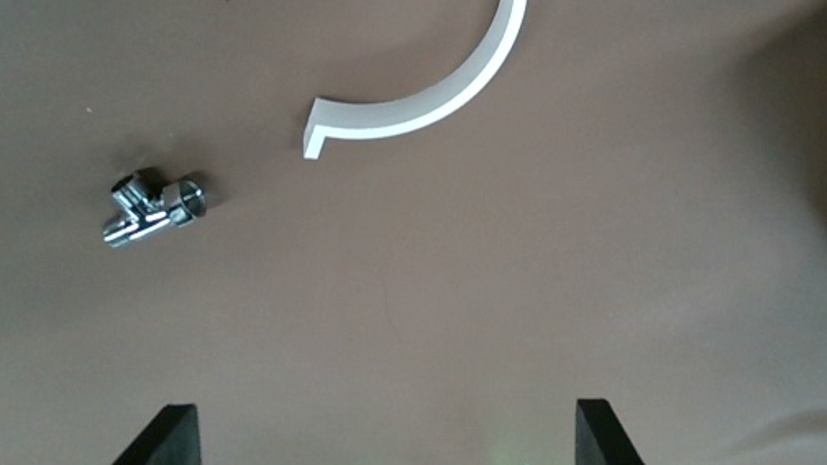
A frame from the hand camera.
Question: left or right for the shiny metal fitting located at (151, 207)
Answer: left

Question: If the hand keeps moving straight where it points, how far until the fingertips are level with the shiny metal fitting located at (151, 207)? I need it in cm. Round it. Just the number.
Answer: 20

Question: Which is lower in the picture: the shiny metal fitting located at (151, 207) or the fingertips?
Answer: the fingertips

